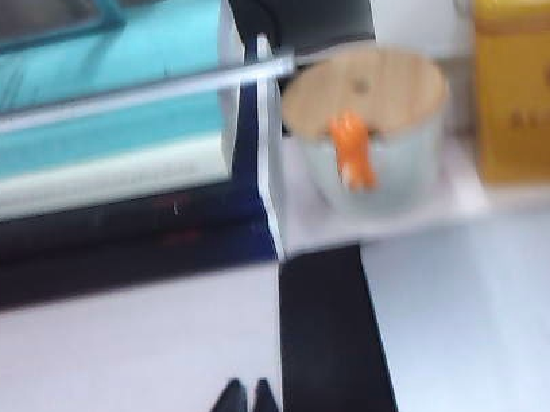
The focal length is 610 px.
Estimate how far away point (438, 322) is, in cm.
30.8
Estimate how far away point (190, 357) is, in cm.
34.1
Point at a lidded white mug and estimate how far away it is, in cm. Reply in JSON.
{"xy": [364, 146], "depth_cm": 33.4}
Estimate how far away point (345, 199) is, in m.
0.386
